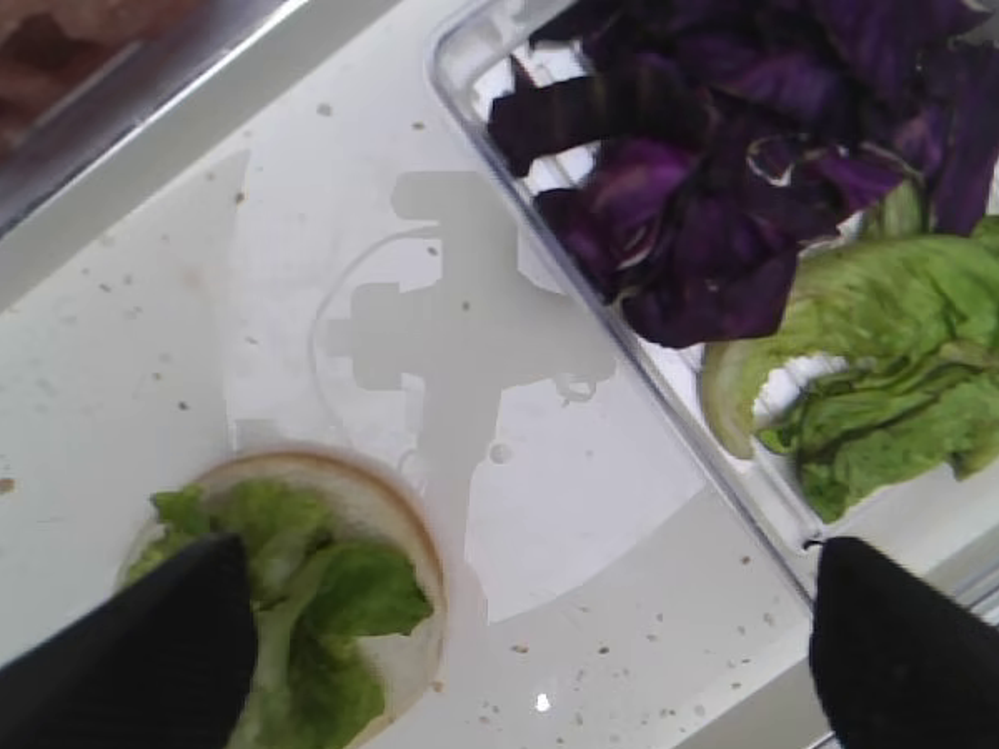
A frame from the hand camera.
Quick one: lateral offset from the jaws to the tray @ (934, 516), in inches? Answer in JSON. Use signs: + is right. Answer: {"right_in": 5.0}
If the gripper moves 10 inches in the direction it points, is it still short of the tray @ (934, 516), or not? Answer in JSON. Answer: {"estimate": false}
